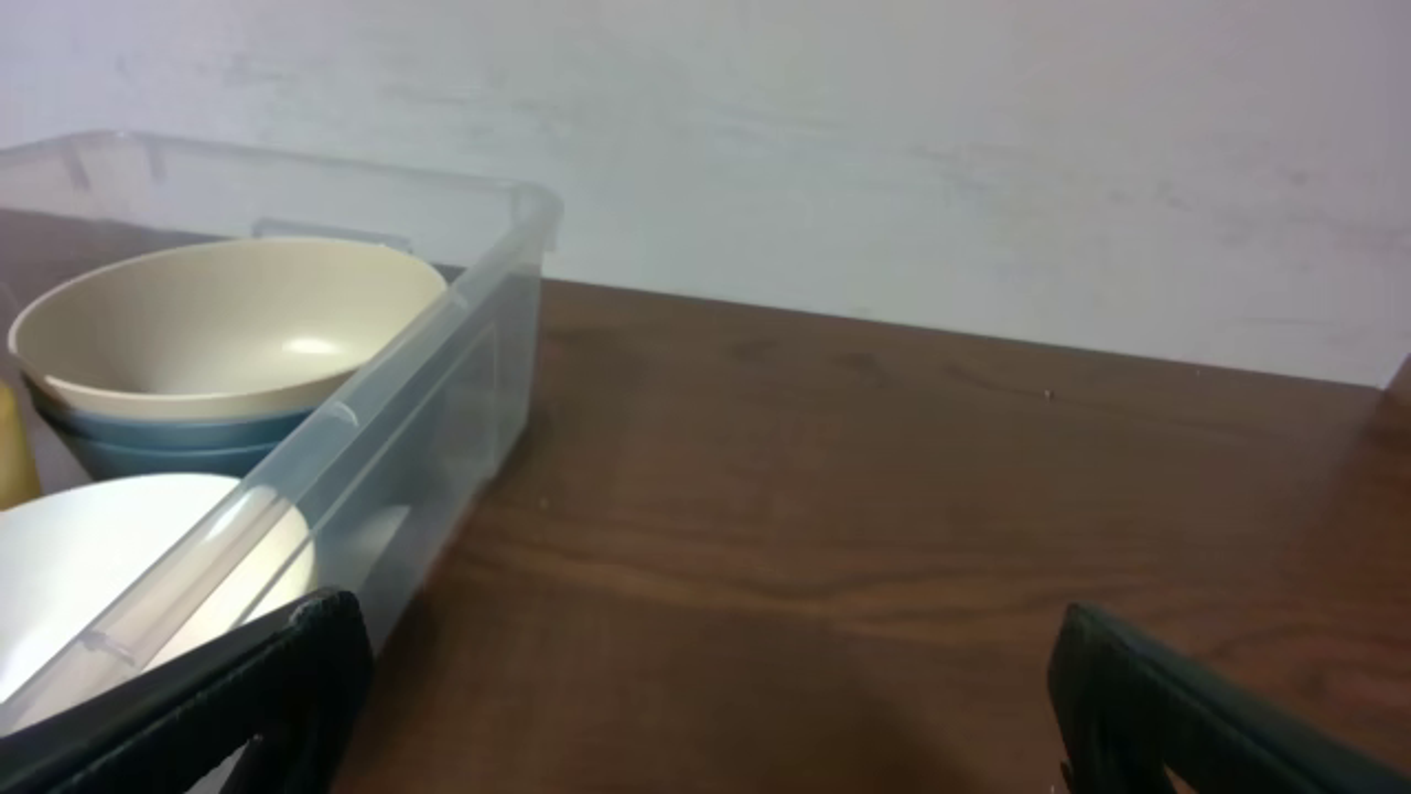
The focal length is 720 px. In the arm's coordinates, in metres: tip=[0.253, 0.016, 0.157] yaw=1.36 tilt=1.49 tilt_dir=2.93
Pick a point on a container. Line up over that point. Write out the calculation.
Container: pixel (384, 464)
Going straight down, the gripper lands: below the image
Error right in the image ~ -0.099 m
Error up in the image ~ 0.122 m
Image right, in the arm's axes = (cos(yaw), sin(yaw)) = (cos(1.36), sin(1.36)) = (0.209, 0.978)
Image up, in the arm's axes = (-sin(yaw), cos(yaw)) = (-0.978, 0.209)
Move = error right * image right + error up * image up = -0.099 * (0.209, 0.978) + 0.122 * (-0.978, 0.209) = (-0.140, -0.071) m
Goal = tip + move = (0.253, 0.016) + (-0.140, -0.071) = (0.113, -0.055) m
Distance to move = sqrt((-0.140)**2 + (-0.071)**2) = 0.157 m
Already lined up (within 0.02 m)? 0.157 >= 0.02, so no
